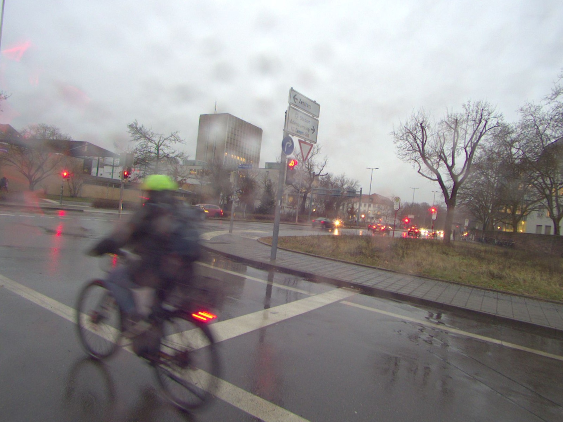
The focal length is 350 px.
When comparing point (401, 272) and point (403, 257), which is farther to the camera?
point (403, 257)

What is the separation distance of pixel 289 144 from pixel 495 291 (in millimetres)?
7251

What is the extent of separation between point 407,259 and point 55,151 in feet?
142

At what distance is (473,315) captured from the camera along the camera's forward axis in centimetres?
719

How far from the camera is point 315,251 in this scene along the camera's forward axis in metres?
13.2

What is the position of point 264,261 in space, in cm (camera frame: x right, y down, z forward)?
(-52, 148, 1056)

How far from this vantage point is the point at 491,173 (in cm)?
4893

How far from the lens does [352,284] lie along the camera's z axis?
872 centimetres

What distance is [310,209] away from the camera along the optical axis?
7363 cm

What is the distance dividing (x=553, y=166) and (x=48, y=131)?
57.0 meters

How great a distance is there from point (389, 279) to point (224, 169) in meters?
61.7

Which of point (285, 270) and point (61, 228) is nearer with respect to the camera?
point (285, 270)

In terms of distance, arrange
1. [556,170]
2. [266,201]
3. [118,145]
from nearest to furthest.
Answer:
[556,170], [118,145], [266,201]

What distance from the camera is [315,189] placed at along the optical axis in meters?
73.3

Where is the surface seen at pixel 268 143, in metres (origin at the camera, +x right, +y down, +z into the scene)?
(-0.42, -2.08, 11.25)

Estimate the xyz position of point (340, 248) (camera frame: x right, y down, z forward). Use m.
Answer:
(2.43, 1.50, 14.27)

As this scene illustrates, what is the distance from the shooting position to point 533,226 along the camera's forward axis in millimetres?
63761

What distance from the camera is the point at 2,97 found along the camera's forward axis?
425 inches

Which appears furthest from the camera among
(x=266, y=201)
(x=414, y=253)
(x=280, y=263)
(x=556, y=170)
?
(x=266, y=201)

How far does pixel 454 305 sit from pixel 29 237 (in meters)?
11.2

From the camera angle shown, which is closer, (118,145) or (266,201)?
(118,145)

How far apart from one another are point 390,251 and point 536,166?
31230mm

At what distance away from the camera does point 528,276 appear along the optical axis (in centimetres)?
1157
